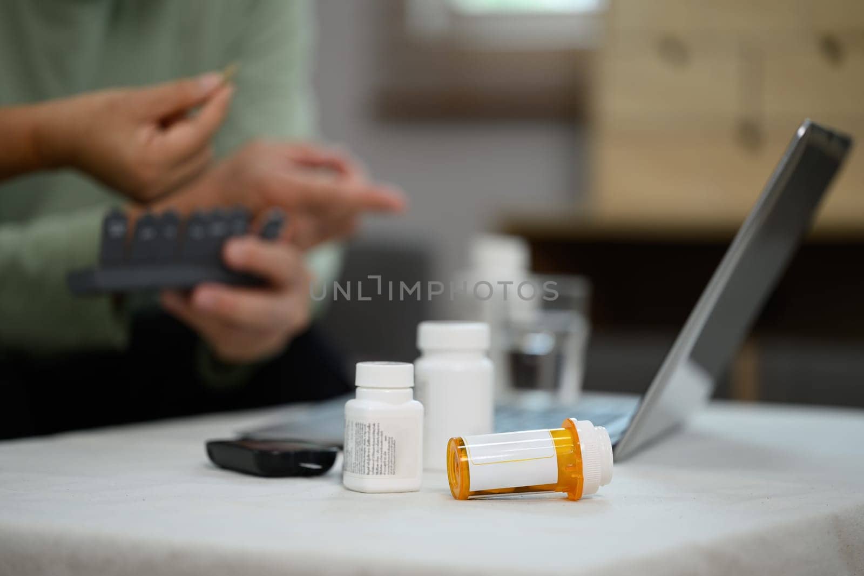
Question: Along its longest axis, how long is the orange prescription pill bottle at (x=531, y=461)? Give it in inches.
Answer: 3.0

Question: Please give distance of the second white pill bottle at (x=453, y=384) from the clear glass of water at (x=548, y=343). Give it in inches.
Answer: 13.6

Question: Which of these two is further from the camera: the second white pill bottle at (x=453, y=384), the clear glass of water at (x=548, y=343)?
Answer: clear glass of water

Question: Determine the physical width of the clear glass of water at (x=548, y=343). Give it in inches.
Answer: 2.5

